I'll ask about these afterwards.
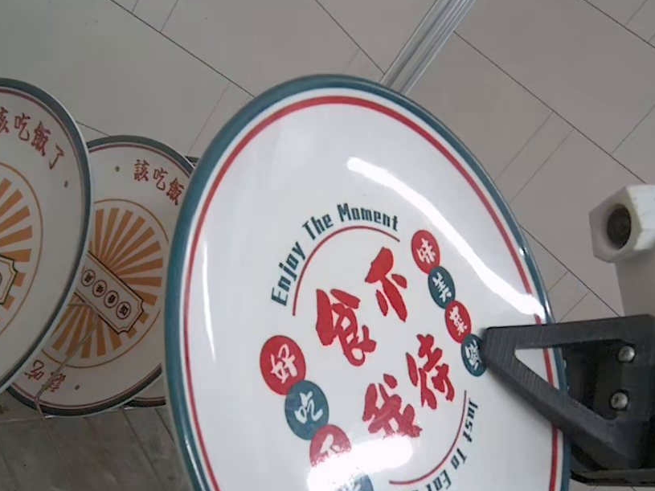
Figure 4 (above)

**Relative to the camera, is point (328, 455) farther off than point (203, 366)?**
Yes

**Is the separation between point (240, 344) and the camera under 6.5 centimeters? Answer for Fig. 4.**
No

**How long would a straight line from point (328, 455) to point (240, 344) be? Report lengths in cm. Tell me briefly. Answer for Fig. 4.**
Best guess: 4.6 centimeters.

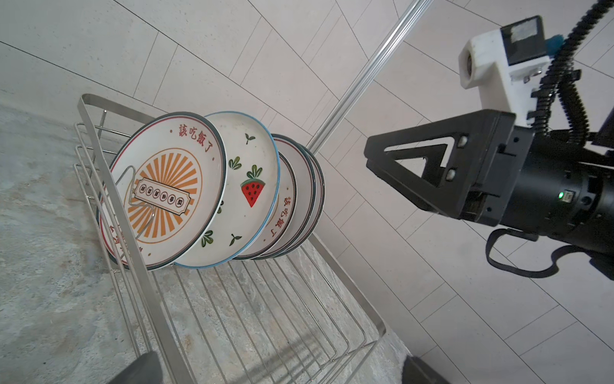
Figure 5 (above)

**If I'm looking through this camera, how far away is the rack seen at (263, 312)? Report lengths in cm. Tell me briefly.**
38.6 centimeters, roughly.

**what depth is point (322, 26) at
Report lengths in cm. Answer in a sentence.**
The depth is 66.7 centimeters.

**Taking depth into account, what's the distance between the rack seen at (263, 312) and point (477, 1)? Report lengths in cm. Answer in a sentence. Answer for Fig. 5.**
The distance is about 90.1 centimeters.

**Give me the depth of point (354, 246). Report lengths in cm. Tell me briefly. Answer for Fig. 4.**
Depth: 20.3 centimeters.

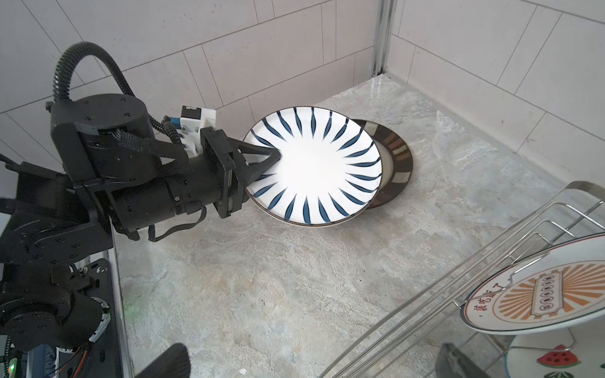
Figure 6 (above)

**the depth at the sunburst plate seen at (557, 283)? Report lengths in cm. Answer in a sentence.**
I'd say 25.7 centimeters.

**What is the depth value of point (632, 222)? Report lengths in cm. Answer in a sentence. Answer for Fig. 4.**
I'd estimate 27.7 centimeters.

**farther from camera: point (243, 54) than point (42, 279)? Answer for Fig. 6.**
Yes

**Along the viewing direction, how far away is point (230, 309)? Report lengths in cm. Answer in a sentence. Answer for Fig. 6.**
Point (230, 309) sits about 35.8 centimeters away.

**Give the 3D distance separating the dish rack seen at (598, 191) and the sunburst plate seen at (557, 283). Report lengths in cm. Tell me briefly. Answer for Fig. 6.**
Roughly 12.7 centimeters in a straight line.

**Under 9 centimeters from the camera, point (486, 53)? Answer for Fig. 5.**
No

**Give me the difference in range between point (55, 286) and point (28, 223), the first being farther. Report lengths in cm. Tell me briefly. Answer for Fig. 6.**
Roughly 6.9 centimeters.

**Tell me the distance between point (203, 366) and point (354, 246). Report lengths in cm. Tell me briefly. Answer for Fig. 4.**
About 8.1 centimeters, straight-line.

